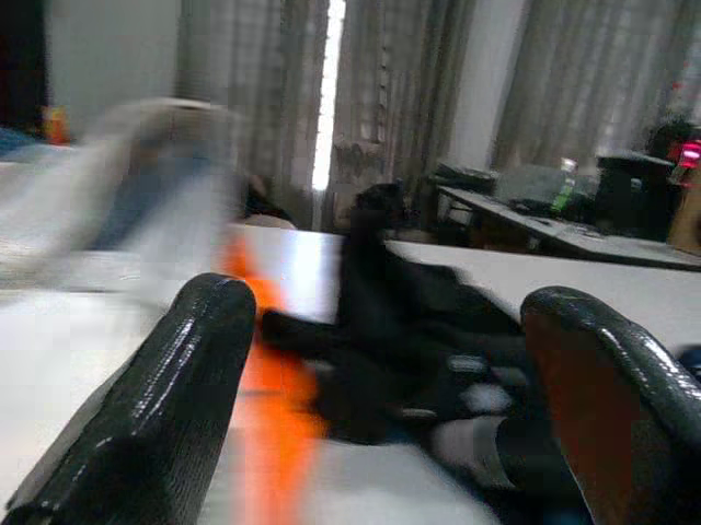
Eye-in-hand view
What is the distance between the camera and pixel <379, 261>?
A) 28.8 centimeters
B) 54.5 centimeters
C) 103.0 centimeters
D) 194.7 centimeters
A)

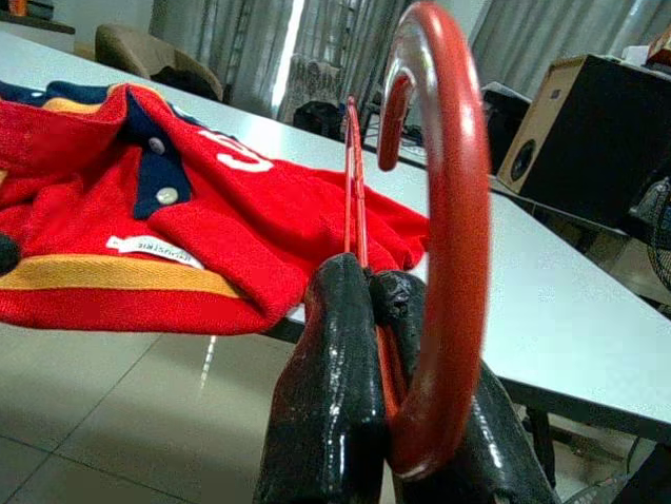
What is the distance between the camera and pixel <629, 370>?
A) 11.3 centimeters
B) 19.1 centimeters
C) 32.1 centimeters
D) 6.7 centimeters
C)

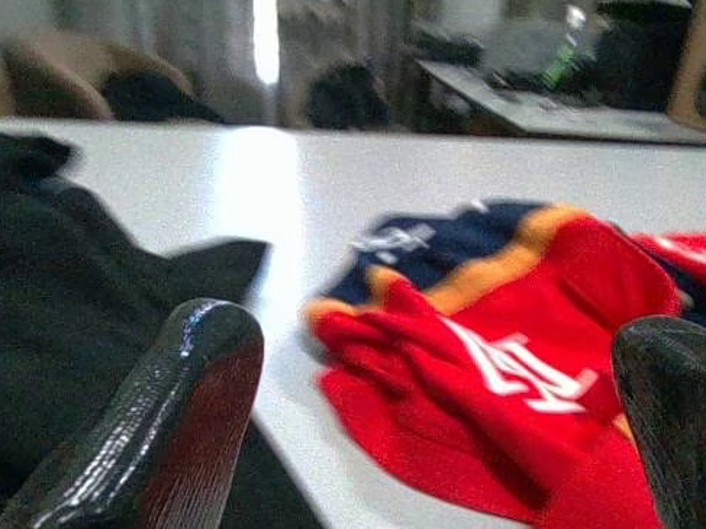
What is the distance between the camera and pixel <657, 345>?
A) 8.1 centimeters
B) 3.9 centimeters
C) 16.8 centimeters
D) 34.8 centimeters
A)

